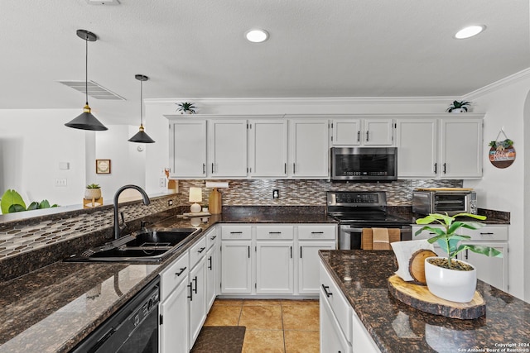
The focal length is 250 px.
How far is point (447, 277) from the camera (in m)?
0.855
